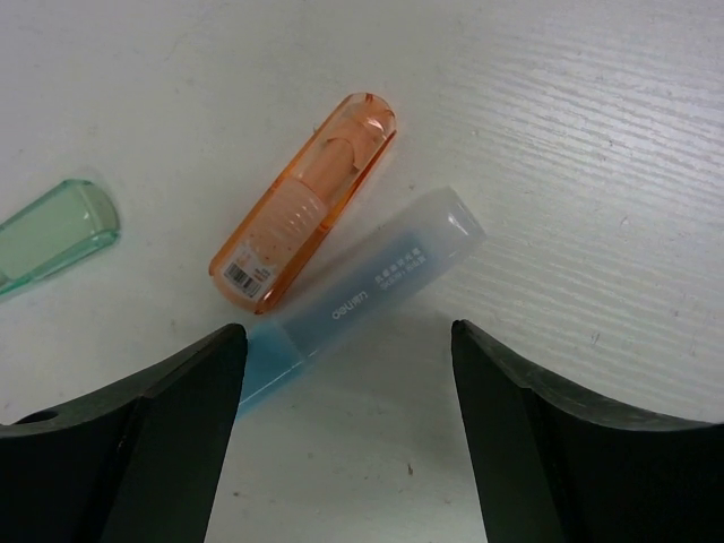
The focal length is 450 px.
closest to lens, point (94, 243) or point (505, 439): Point (505, 439)
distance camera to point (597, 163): 141 millimeters
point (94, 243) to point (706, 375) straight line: 218 millimeters
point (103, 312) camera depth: 177 millimeters
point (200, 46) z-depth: 156 millimeters
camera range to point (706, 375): 144 millimeters
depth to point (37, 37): 166 millimeters
